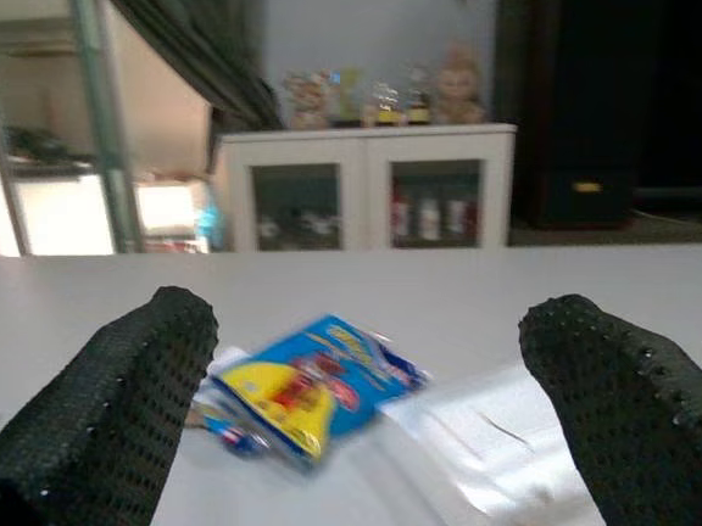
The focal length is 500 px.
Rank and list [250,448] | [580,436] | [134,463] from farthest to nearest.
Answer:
[250,448] → [580,436] → [134,463]

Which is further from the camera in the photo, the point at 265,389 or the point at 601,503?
the point at 265,389

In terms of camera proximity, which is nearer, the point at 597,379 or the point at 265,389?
the point at 597,379

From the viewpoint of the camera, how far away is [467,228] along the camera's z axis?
48.03 inches

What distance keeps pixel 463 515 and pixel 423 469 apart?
0.033 m

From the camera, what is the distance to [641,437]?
0.072 m

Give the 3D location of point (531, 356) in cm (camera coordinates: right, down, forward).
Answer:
(3.8, 2.0, 10.6)

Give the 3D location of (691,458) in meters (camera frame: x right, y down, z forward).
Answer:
(0.043, 0.025, 0.063)

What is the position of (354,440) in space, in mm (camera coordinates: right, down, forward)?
(1, 116, 321)

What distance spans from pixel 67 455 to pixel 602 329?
80mm

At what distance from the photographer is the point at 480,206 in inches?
46.62

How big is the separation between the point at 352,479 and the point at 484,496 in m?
0.077

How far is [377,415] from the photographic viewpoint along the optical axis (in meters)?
0.338

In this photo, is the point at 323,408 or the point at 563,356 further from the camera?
the point at 323,408

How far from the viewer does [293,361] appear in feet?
1.209

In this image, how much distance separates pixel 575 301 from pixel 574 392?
1.7 centimetres

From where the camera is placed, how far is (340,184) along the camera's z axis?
1192mm

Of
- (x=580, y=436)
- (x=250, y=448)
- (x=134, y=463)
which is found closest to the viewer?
(x=134, y=463)

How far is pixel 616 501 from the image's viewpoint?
0.256 ft

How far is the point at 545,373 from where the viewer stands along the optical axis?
0.329 ft

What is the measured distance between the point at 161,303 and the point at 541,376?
3.02 inches

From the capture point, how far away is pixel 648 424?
0.071 metres

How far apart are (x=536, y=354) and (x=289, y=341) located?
302 mm
